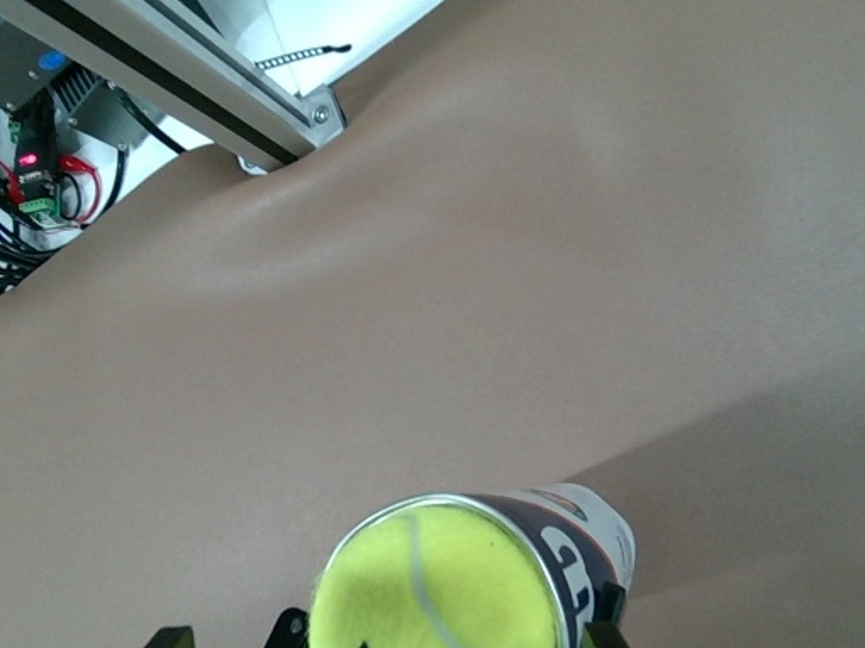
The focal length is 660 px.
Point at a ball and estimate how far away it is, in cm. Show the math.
Position in the image: (435, 643)
Edge pixels: (309, 639), (558, 639)
Apparent span = 558 - 309 = 249 px
Actual span ~ 6.2 cm
Distance = focal length * actual span / apparent span = 660 * 6.2 / 249 = 16.4 cm
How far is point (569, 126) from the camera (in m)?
0.379
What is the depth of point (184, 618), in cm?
46.1
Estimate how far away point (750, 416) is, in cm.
34.3
